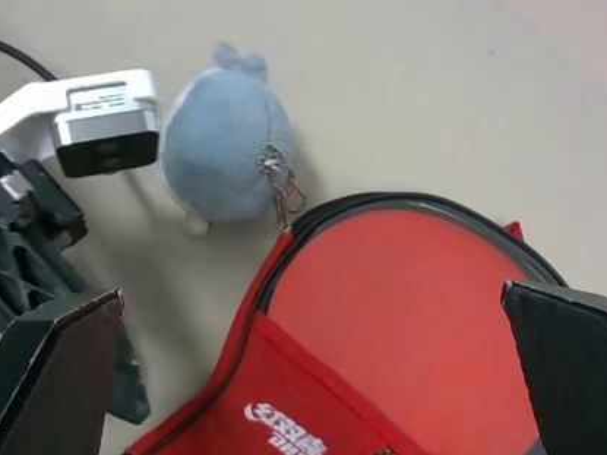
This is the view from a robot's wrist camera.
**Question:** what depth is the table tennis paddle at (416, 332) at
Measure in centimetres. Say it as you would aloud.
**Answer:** Thirty centimetres.

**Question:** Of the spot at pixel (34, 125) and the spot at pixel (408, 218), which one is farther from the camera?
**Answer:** The spot at pixel (408, 218).

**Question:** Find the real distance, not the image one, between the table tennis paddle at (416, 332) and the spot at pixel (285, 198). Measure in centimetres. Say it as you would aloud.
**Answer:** Ten centimetres.

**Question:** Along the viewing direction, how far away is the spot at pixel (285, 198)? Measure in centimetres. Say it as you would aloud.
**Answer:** Thirty-one centimetres.

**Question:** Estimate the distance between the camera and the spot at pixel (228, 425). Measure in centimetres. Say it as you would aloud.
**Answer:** Twenty-four centimetres.

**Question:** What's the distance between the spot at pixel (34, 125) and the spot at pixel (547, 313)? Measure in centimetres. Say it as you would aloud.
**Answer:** Eighteen centimetres.

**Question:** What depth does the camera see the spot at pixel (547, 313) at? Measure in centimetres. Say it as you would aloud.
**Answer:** Nine centimetres.

